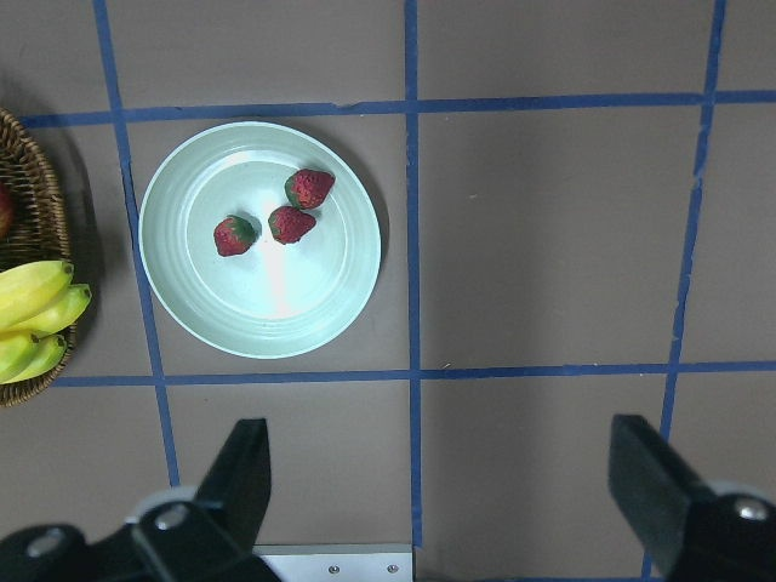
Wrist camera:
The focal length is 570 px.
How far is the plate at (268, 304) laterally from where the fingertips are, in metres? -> left 0.133
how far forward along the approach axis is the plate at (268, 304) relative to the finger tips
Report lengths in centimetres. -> 33.7
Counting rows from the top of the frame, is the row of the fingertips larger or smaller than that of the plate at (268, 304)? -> larger
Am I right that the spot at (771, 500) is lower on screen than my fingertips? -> yes
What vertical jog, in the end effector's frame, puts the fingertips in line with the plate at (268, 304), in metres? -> down 0.046
